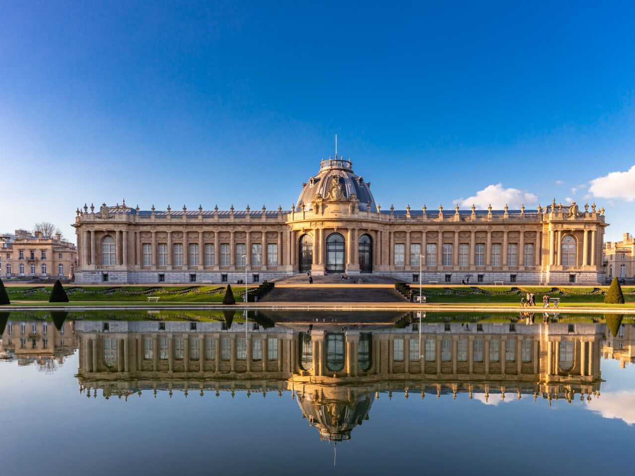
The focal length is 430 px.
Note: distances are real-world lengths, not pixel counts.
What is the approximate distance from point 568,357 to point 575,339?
498cm

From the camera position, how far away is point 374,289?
48.8 metres

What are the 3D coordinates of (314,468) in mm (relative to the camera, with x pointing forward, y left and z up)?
(8588, 65, -4581)

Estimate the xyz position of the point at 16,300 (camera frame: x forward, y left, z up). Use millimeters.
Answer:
(46364, 31796, -6663)

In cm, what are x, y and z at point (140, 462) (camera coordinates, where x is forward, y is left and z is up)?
(895, 364, -462)

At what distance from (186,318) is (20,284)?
46587mm

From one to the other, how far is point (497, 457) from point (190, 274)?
65121 mm

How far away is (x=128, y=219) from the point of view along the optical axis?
68.4 metres

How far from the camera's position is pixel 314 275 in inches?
2429

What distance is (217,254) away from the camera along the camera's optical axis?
70.0 m

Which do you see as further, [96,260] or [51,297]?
[96,260]

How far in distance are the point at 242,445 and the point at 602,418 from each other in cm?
929

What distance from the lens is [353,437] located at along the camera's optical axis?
1019cm

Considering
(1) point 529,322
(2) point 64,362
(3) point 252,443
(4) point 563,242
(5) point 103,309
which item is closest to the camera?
(3) point 252,443

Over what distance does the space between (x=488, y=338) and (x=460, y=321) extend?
7200 mm

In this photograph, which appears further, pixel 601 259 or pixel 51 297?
pixel 601 259

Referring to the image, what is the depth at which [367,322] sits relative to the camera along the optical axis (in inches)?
1137

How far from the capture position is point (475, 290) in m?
51.1

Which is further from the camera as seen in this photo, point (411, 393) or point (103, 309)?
point (103, 309)

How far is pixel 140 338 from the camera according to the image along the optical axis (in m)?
22.2

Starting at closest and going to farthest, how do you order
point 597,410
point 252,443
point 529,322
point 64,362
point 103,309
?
1. point 252,443
2. point 597,410
3. point 64,362
4. point 529,322
5. point 103,309

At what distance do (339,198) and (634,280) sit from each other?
5253 centimetres

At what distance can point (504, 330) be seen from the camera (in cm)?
2479
